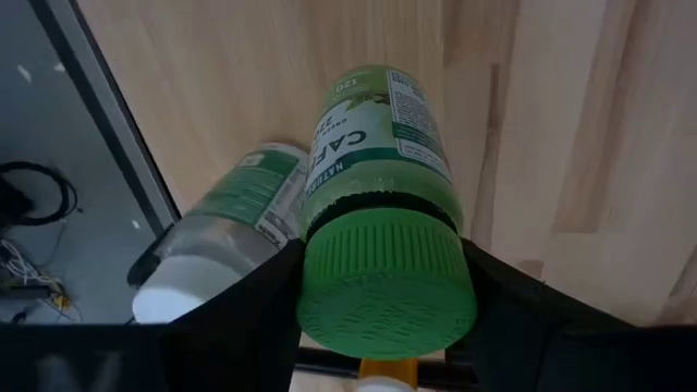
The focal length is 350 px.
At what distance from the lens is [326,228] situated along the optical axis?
0.297 feet

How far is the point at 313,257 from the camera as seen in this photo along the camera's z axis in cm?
8.7

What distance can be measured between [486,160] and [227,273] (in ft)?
0.606

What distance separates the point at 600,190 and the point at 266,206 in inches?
8.71

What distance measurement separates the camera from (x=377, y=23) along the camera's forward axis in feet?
0.545

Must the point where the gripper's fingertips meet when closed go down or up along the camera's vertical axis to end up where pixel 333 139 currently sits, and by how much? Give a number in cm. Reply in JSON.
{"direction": "up", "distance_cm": 3.9}

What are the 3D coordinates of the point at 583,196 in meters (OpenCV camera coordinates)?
(0.160, -0.002, 0.241)

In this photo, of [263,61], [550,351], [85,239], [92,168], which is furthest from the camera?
[85,239]

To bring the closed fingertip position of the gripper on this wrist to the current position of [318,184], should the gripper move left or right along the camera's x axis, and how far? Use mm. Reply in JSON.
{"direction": "left", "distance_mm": 20}

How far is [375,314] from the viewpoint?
83 mm

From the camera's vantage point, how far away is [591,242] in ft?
0.853

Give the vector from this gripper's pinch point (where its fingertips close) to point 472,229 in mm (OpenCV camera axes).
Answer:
(84, 4, 165)

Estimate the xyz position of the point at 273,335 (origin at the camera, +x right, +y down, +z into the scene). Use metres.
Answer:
(-0.015, 0.027, 0.069)

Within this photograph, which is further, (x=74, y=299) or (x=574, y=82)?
(x=74, y=299)

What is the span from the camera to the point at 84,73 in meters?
1.238

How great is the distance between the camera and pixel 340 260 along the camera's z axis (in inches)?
3.16

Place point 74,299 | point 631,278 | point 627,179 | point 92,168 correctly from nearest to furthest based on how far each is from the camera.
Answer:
point 627,179
point 631,278
point 92,168
point 74,299

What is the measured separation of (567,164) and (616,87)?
2.07 inches

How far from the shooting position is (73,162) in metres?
1.495

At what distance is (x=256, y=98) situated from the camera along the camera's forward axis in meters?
0.200

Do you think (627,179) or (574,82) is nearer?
(574,82)

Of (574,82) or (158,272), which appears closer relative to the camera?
(158,272)

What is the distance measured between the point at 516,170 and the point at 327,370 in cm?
30.2

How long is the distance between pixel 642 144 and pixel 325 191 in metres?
0.221

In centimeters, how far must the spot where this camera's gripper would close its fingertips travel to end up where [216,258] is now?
6.6

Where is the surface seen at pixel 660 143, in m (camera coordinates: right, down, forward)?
(0.189, -0.034, 0.212)

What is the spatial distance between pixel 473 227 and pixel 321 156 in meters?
0.192
